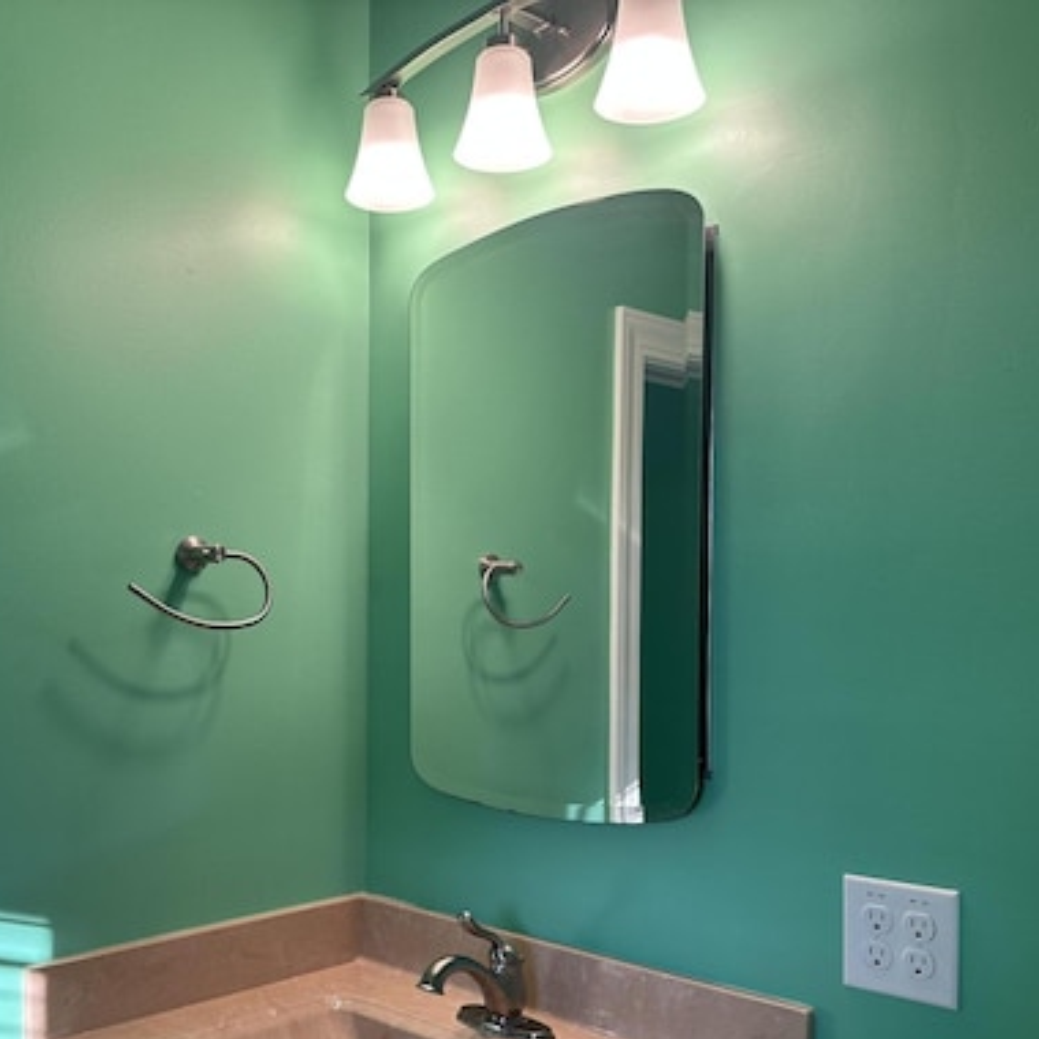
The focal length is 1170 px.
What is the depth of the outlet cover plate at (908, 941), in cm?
120.9
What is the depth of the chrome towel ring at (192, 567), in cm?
160.1
